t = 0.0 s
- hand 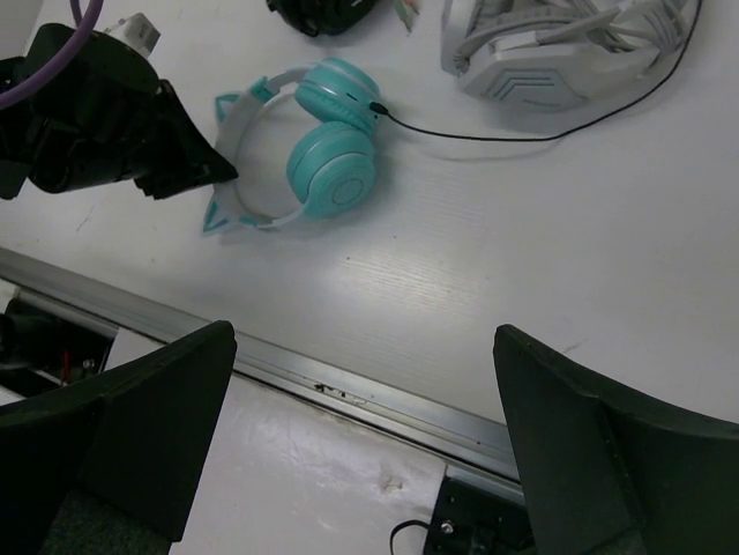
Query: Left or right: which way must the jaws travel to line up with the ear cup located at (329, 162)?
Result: Left
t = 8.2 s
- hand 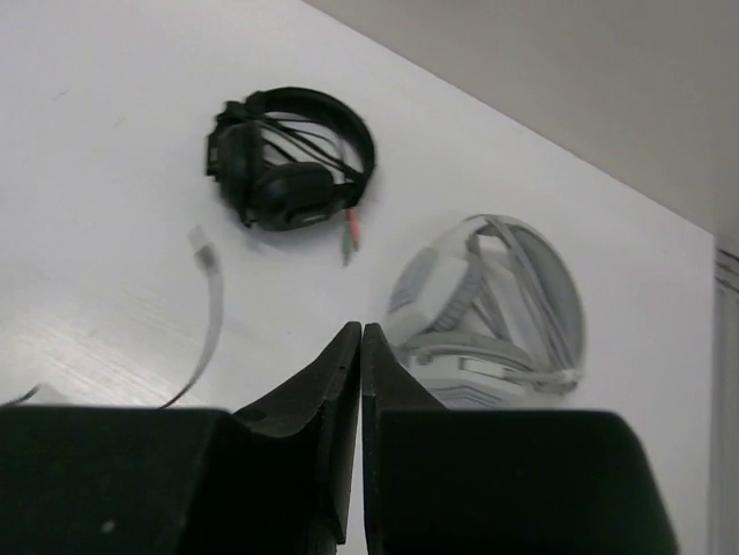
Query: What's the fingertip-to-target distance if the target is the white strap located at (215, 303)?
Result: 30.3 centimetres
